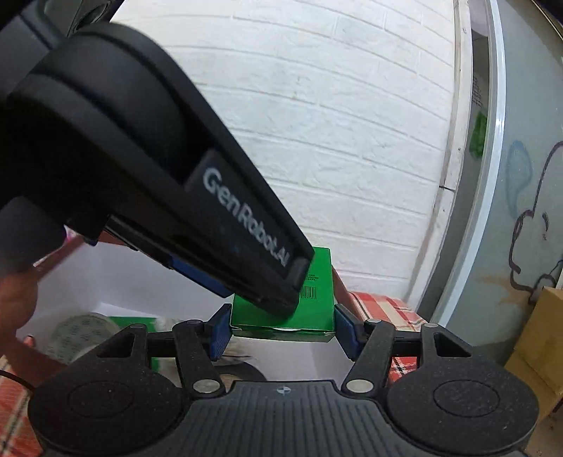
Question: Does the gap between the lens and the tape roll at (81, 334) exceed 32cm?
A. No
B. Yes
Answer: A

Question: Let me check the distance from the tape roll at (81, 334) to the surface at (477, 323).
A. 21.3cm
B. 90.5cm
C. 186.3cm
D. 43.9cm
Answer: B

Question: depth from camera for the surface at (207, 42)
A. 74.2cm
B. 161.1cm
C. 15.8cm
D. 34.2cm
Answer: D

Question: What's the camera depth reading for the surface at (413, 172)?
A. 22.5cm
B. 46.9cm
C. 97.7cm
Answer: B

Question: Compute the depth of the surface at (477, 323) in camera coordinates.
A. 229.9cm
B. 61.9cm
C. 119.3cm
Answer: B

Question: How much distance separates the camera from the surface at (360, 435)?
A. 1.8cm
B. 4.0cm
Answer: B

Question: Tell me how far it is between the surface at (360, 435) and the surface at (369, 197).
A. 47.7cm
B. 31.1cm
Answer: A

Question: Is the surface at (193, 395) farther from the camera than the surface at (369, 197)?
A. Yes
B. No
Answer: B

